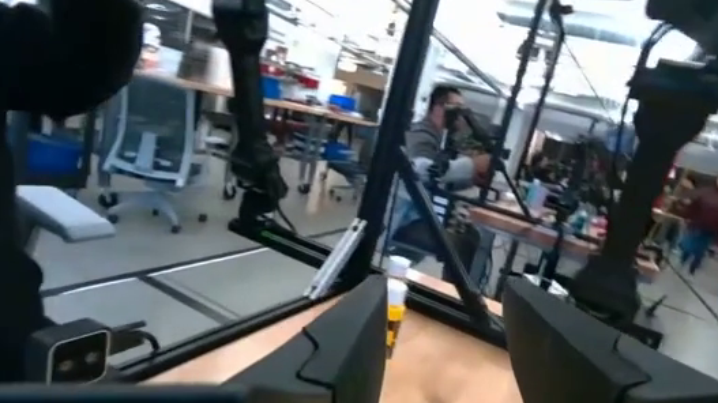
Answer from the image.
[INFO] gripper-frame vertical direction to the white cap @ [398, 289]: Down
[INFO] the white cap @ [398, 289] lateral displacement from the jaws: Left by 2.3 cm
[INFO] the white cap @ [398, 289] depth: 48.9 cm
